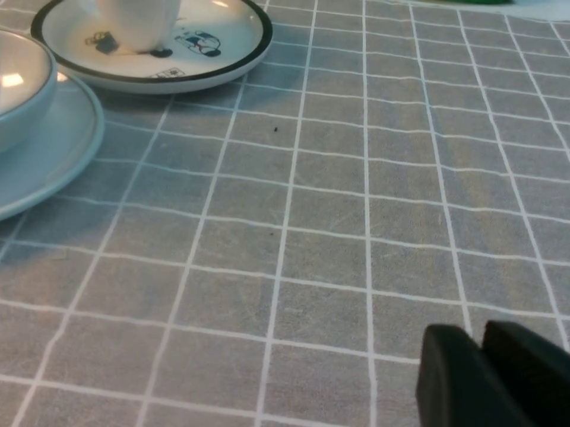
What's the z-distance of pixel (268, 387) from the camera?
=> It's about 23.6 cm away.
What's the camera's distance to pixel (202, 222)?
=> I'd estimate 30.5 cm.
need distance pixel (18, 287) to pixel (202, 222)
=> That's roughly 9.9 cm.
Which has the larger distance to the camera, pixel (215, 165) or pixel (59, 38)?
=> It's pixel (59, 38).
